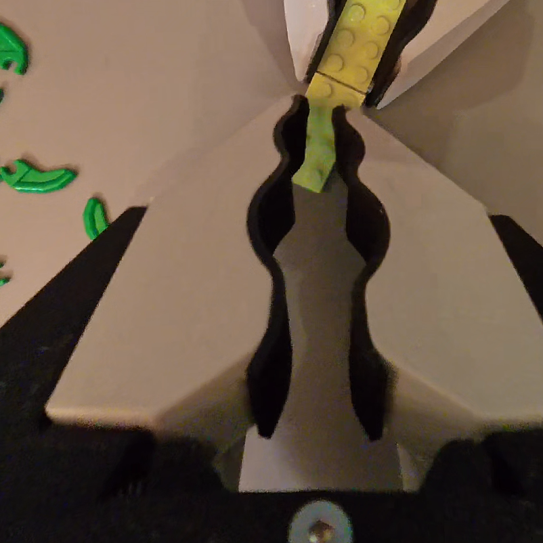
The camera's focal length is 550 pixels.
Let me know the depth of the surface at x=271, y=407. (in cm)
The depth is 8.1 centimetres.

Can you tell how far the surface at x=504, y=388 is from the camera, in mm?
Estimated at 69 millimetres.

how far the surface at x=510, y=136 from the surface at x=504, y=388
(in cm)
Looks like 12.0 centimetres.

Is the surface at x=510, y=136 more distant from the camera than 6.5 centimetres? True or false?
true

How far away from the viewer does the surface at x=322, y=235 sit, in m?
Depth: 0.166 metres.

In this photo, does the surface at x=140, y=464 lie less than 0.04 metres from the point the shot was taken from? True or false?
false

